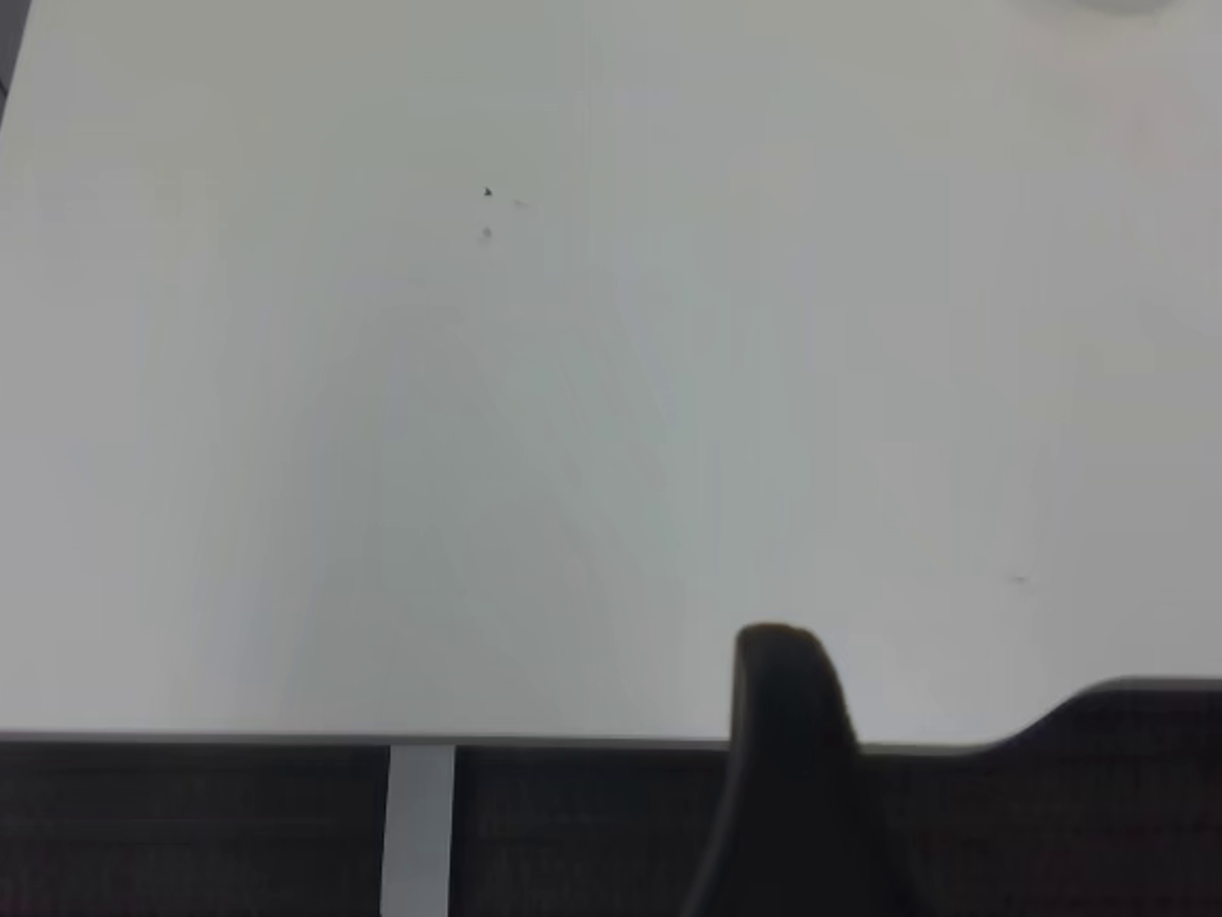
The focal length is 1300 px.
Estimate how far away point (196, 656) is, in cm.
48.1
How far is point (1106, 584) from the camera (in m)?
0.490
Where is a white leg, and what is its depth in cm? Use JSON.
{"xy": [423, 833], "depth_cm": 120.1}
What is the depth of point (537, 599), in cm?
48.9
